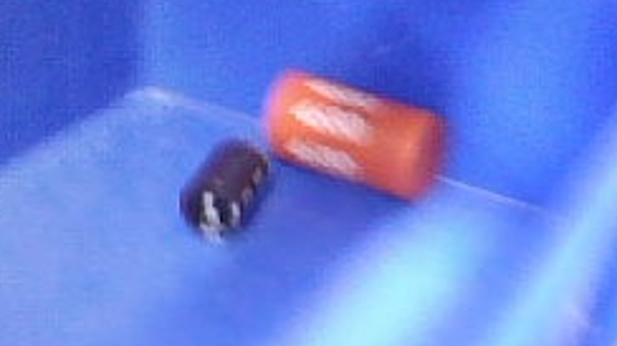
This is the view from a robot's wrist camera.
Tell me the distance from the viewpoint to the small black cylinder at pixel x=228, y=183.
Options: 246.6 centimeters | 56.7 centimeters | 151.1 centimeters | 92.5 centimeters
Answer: 56.7 centimeters
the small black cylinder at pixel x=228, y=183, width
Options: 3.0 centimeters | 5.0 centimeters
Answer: 3.0 centimeters
